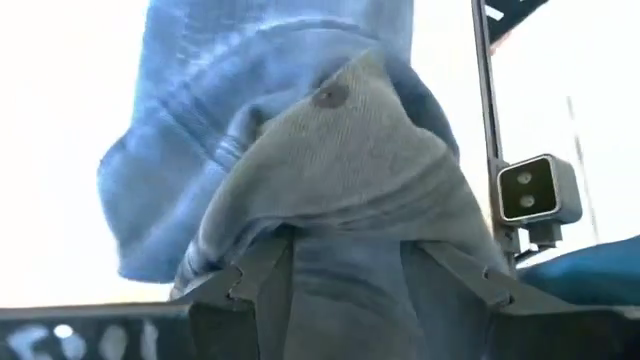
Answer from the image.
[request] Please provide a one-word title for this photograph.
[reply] Fabric
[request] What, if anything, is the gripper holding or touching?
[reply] The gripper is holding a piece of blue and greyish fabric.
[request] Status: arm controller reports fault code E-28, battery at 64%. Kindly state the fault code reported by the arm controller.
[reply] The arm controller reports fault code E-28.
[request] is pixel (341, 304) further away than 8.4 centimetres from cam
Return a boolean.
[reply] True
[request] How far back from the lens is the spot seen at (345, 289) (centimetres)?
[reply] From the lens, the spot seen at (345, 289) is about 10.8 centimetres away.
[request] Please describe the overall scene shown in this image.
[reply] A dark two-fingered gripper holds a bunched piece of blue and greyish cloth against a very bright, washed-out background. To the right, a small silver and black device with two round lenses is attached near a dark vertical pole, and a teal surface is partly visible at the lower right edge.
